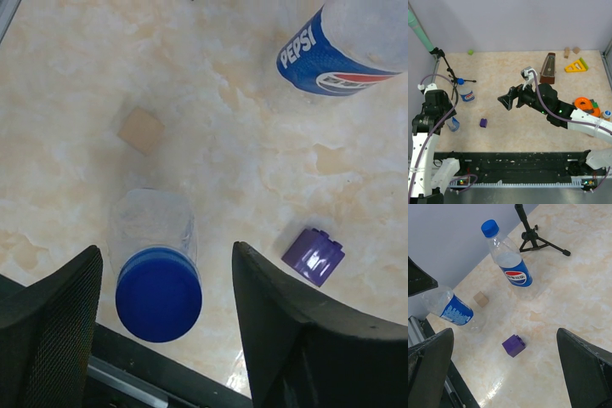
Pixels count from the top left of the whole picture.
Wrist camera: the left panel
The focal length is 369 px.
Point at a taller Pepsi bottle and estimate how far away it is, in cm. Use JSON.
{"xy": [345, 51], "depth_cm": 20.1}
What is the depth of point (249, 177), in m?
0.348
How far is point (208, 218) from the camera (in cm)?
35.0
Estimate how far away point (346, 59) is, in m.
0.206
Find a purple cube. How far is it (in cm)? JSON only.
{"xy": [314, 256], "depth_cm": 32.0}
